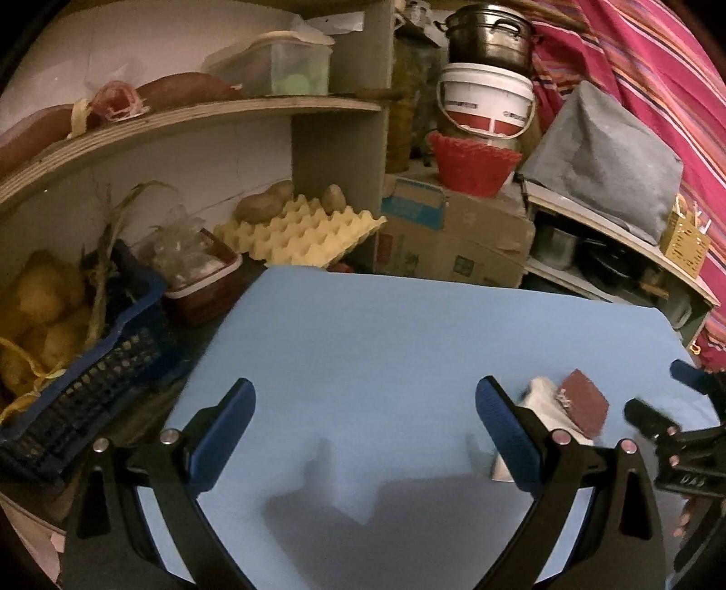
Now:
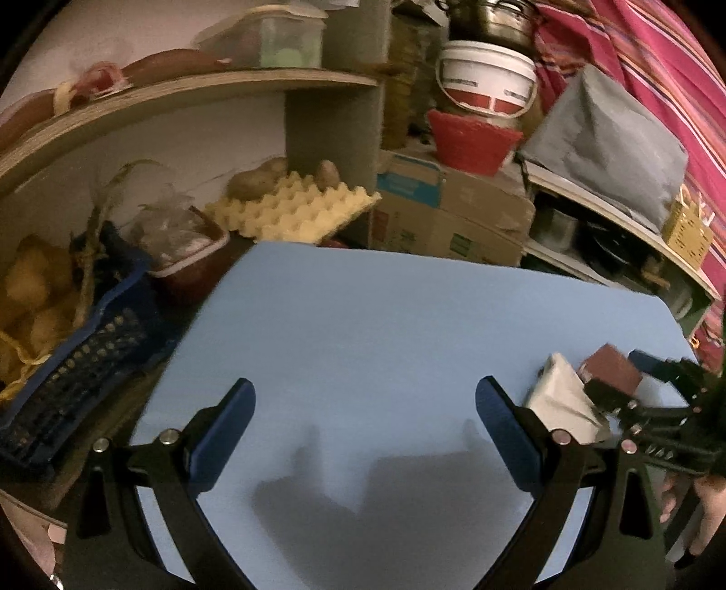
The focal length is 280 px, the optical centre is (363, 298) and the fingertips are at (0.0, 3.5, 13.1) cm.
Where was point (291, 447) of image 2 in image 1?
[301, 460]
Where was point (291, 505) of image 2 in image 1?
[300, 516]
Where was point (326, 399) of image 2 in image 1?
[334, 415]
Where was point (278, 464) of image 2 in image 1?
[288, 476]
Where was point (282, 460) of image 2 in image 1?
[292, 473]
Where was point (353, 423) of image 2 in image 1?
[360, 438]
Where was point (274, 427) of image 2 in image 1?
[285, 441]
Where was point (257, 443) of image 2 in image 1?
[268, 456]
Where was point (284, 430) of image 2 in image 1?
[295, 444]
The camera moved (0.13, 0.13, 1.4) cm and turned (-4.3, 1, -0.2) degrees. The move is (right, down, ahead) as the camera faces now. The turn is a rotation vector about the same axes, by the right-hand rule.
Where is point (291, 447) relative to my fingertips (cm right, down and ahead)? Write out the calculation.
Match in image 1: (301, 460)
Lens distortion: too large to triangulate
Estimated depth ~ 15.9 cm
Right of the camera ~ -4.7 cm
Down from the camera ~ 9.7 cm
Offset = (right, down, depth) - fingertips = (-4.7, 9.7, 15.9) - (0.0, 3.5, 13.1) = (-4.7, 6.2, 2.8) cm
Between the fingers? no
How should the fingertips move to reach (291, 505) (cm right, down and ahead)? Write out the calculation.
Match in image 1: (300, 516)
Lens distortion: too large to triangulate
Estimated depth ~ 12.9 cm
Right of the camera ~ -4.3 cm
Down from the camera ~ 12.3 cm
Offset = (right, down, depth) - fingertips = (-4.3, 12.3, 12.9) - (0.0, 3.5, 13.1) = (-4.3, 8.8, -0.2) cm
Between the fingers? no
